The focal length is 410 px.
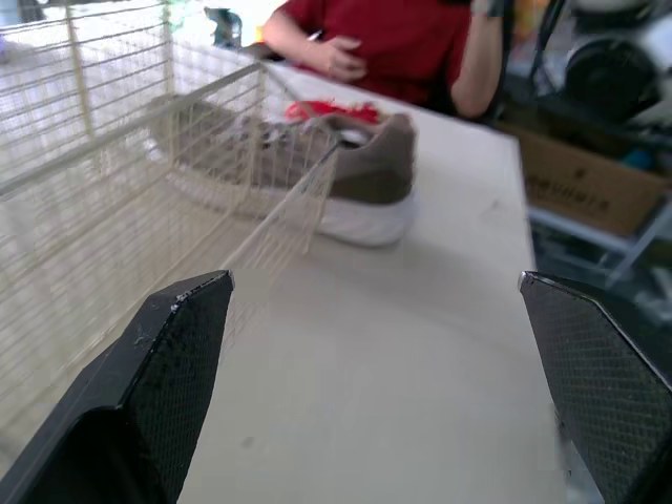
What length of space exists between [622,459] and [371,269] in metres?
0.304

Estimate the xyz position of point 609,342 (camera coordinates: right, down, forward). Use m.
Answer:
(0.044, 0.016, 0.068)

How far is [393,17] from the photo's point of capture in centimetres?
100.9

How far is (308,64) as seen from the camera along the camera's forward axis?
959 millimetres

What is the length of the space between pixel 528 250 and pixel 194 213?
34.8 centimetres

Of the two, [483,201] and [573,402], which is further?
[483,201]

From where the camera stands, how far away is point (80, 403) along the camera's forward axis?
55mm

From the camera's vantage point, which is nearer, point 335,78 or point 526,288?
point 526,288

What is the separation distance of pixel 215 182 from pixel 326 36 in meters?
0.865

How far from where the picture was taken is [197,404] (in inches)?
3.03

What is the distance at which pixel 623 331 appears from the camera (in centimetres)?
6.6

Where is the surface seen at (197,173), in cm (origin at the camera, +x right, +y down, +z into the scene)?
(-12.4, -6.5, 36.1)

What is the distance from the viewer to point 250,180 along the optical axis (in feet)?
1.140

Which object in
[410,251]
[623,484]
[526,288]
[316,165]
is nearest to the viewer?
[623,484]

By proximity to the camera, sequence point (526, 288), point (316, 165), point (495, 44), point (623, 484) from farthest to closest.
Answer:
point (495, 44) → point (316, 165) → point (526, 288) → point (623, 484)

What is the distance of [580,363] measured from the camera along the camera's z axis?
0.076 metres

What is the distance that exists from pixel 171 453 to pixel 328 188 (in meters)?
0.285

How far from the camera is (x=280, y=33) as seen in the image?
0.993m

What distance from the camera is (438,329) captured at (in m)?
0.331

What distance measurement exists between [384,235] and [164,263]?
190 mm

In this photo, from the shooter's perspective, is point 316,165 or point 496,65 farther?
point 496,65

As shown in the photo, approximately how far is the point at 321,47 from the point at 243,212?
27.87 inches

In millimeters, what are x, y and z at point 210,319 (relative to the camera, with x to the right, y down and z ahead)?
(-26, 14, 84)
